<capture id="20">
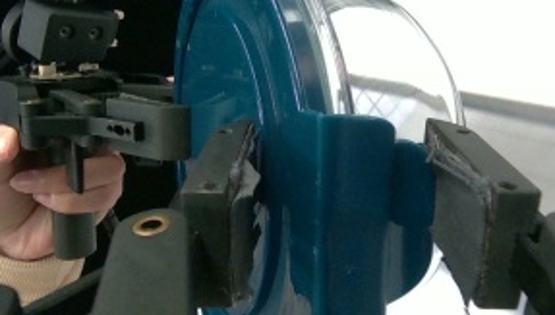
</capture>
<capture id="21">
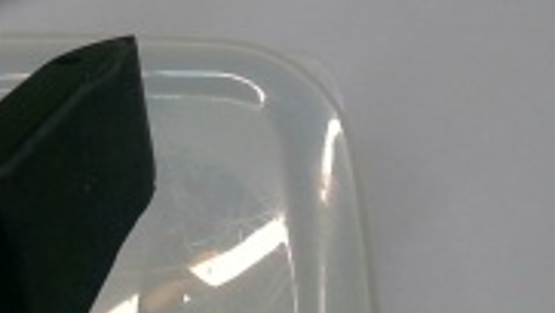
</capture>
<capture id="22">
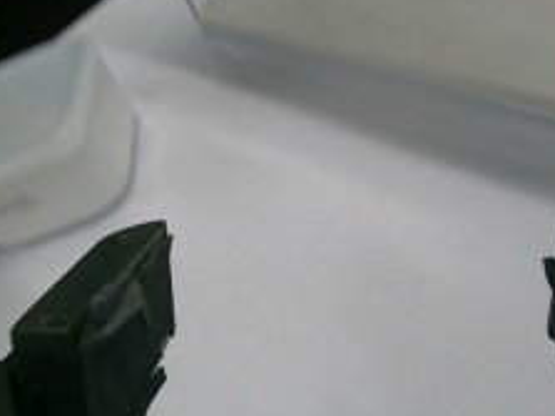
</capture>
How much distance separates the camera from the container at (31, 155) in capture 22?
About 12 in
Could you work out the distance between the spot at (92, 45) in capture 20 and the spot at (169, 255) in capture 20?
About 9 in
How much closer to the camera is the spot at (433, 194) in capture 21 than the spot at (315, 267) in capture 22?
2 in
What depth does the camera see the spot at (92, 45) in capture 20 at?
About 10 in
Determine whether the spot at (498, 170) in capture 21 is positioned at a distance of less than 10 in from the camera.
Yes
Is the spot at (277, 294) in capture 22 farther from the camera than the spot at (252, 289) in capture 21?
Yes
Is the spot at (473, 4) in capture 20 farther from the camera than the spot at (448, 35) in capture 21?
Yes
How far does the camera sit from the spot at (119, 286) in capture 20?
About 2 in
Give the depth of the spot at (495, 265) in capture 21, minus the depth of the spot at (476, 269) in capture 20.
5 in
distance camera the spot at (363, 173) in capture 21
About 8 in
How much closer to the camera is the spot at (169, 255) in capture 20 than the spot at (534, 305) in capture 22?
6 in
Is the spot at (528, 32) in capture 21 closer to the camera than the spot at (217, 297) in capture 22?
Yes
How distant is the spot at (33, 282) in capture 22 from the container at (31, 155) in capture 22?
About 3 in
